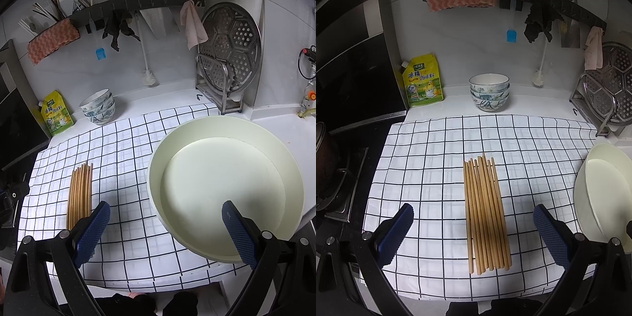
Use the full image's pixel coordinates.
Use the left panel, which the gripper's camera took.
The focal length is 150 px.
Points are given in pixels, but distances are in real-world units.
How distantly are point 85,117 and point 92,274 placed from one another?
0.572 m

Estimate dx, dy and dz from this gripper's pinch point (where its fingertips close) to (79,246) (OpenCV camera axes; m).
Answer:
(-0.052, 0.004, -0.064)

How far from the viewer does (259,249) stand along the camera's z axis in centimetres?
5.5

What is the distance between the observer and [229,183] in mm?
259

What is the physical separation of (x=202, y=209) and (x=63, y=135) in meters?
0.577

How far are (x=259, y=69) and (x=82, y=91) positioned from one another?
2.005 ft

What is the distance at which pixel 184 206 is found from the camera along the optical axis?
248mm

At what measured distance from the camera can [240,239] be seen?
73mm

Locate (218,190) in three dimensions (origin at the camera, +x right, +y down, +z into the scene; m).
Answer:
(0.111, 0.059, 0.255)

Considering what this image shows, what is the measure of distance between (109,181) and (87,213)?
0.301 feet

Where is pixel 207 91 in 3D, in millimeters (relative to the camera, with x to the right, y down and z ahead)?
(179, -248, 492)

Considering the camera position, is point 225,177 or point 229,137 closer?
point 225,177

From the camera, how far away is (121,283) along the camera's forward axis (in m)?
0.190

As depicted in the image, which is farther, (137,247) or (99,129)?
(99,129)

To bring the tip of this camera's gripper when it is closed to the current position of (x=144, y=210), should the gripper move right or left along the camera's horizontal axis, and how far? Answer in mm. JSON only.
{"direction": "left", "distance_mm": 34}

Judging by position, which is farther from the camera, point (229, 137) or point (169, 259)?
point (229, 137)

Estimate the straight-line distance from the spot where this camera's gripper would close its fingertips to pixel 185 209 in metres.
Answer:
0.133

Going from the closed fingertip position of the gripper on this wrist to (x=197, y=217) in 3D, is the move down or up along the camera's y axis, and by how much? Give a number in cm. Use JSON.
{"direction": "down", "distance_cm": 5.6}

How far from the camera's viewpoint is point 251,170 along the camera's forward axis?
26.6cm

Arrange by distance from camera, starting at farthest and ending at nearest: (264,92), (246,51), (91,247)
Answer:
(264,92), (246,51), (91,247)

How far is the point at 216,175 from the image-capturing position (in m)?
0.276

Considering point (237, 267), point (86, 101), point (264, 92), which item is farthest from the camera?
point (86, 101)

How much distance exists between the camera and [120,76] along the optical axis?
496 millimetres

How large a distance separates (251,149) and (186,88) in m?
0.396

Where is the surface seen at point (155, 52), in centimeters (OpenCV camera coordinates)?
(-1.4, -38.4, 44.6)

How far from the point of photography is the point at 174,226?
228mm

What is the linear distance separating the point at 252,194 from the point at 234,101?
1.026 ft
